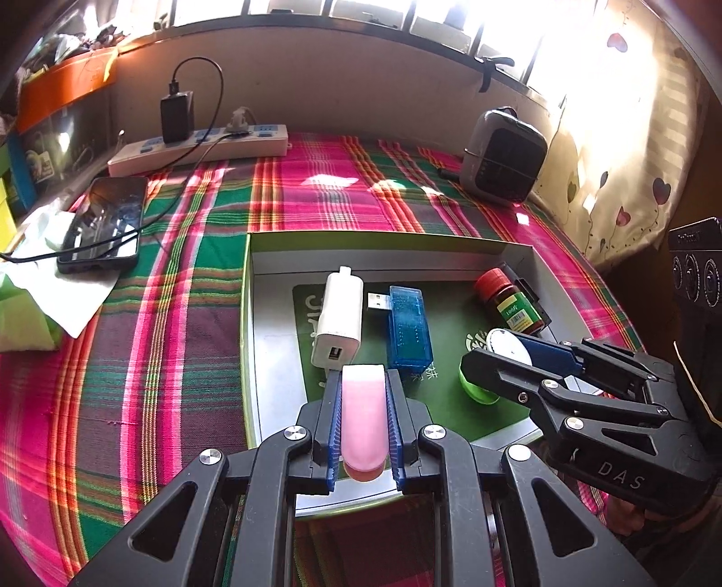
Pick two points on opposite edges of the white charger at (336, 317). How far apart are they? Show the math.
Real span ≈ 2.0 cm
Endpoints: (319, 316), (361, 320)
Span in pixels = √((361 - 319)² + (320 - 316)²) = 42 px
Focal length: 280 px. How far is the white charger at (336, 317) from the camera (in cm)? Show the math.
Depth = focal length × real span / span in pixels = 280 × 2.0 / 42 = 13.3 cm
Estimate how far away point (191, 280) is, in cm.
16.2
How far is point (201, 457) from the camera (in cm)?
6.3
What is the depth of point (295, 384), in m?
0.14
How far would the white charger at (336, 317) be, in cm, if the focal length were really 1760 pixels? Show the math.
Depth = focal length × real span / span in pixels = 1760 × 2.0 / 42 = 83.8 cm
